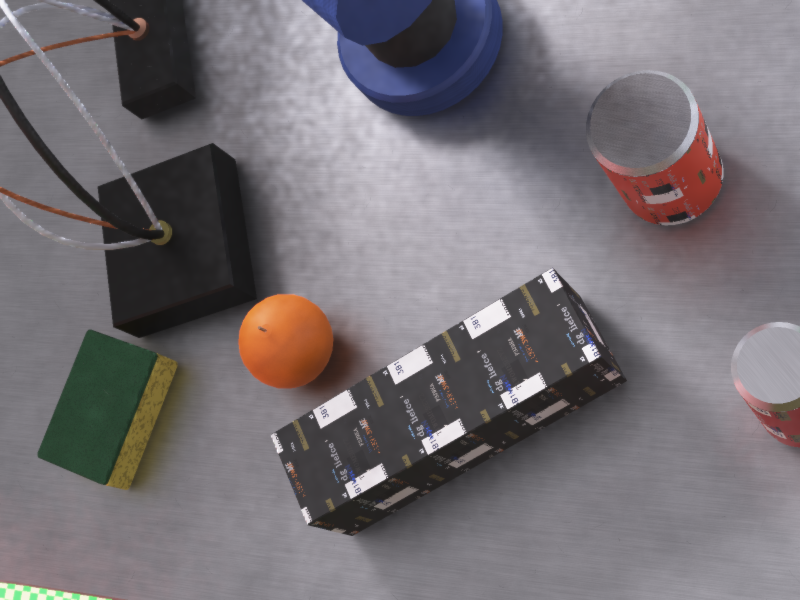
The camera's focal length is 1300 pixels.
Between the can at [655, 147] and the sponge at [107, 410], the one that lies farther from the camera is the sponge.
Between pixel [83, 227] and pixel [308, 454], the one that lies farther from the camera is pixel [83, 227].
Between pixel [313, 149] and the box at [447, 406], the one that lies farther from the camera is pixel [313, 149].
